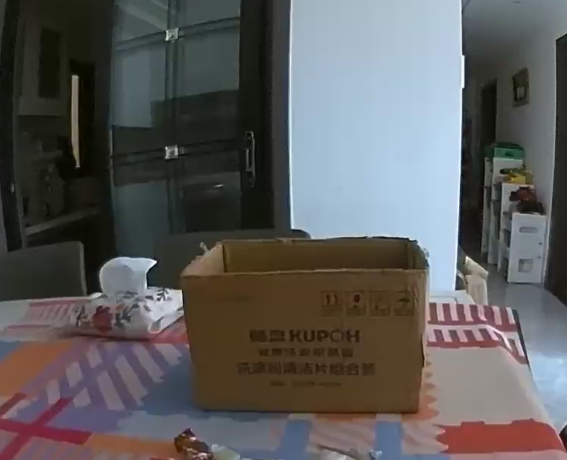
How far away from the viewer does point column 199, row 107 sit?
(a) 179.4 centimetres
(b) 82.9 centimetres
a
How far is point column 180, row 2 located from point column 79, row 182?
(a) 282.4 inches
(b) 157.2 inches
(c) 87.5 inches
c
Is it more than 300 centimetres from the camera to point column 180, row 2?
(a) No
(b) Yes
a
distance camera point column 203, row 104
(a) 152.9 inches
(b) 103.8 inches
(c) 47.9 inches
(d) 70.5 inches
d
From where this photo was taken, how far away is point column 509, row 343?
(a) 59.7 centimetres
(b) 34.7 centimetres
a
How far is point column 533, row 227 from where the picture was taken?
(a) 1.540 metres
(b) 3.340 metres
b
